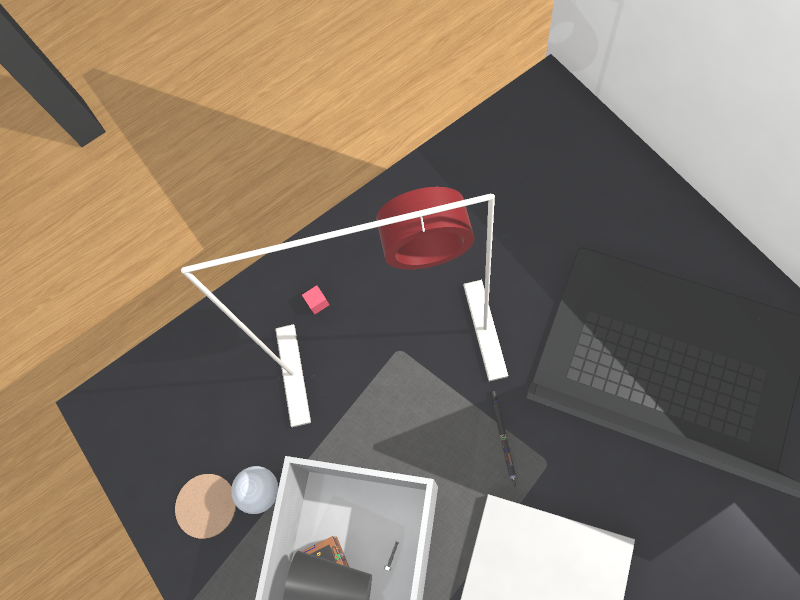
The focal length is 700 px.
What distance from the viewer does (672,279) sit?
3.518 ft

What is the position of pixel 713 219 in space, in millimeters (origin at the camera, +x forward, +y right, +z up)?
(1111, 498, 128)

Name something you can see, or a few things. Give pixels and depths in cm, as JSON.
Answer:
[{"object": "coaster", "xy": [205, 506], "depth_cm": 103.6}]

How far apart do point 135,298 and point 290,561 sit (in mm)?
1177

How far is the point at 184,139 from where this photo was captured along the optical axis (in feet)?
6.910

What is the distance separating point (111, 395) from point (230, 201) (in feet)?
3.298

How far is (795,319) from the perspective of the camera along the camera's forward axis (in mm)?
1033

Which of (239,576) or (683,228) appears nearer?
(239,576)

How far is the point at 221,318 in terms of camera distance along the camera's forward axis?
113.9 centimetres

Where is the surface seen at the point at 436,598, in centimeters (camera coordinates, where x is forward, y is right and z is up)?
(96.6, 5.0, -41.3)

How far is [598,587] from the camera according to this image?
3.057 feet

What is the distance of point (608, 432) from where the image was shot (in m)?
1.018

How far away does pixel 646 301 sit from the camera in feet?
3.494

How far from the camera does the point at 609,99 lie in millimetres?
1180

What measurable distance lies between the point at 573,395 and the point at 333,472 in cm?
36.6

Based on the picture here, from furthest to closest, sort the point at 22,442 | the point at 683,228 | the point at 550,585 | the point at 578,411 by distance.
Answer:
the point at 22,442 → the point at 683,228 → the point at 550,585 → the point at 578,411

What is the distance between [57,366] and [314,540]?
1217 mm

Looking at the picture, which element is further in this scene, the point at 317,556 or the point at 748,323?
the point at 748,323
